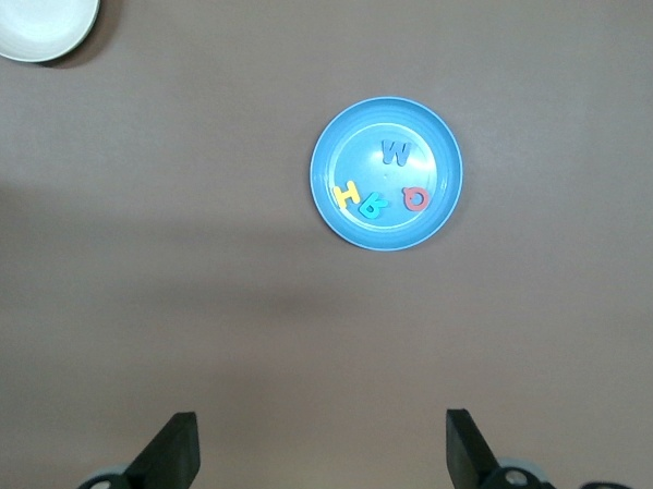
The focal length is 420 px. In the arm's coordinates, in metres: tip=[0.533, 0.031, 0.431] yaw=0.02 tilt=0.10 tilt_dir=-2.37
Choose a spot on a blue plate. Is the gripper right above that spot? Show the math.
Blue plate: at (386, 166)
Going straight down, the gripper lands at: (363, 248)
Gap right in the picture ≈ 0.031 m
Gap up in the picture ≈ 0.112 m
Picture right, in the arm's axes = (cos(yaw), sin(yaw)) = (cos(0.02), sin(0.02)) = (1.000, 0.020)
Picture up, in the arm's axes = (-sin(yaw), cos(yaw)) = (-0.020, 1.000)
Move = gap right × picture right + gap up × picture up = 0.031 × (1.000, 0.020) + 0.112 × (-0.020, 1.000) = (0.029, 0.113) m
Target = tip + move = (0.533, 0.031) + (0.029, 0.113) = (0.562, 0.144) m
Length of the move = √(0.029² + 0.113²) = 0.117 m
Lined up (within 0.02 m)? 0.117 ≥ 0.02, so no
